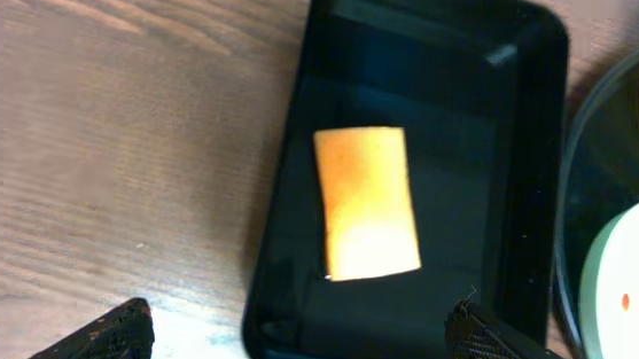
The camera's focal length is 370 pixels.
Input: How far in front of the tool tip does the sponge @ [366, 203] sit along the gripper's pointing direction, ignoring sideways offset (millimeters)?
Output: around 133 millimeters
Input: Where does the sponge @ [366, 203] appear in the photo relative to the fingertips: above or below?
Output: above
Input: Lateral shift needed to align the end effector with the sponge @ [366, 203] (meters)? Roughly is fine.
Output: right: 0.04 meters
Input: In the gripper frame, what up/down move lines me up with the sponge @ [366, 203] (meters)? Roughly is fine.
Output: down: 0.04 meters
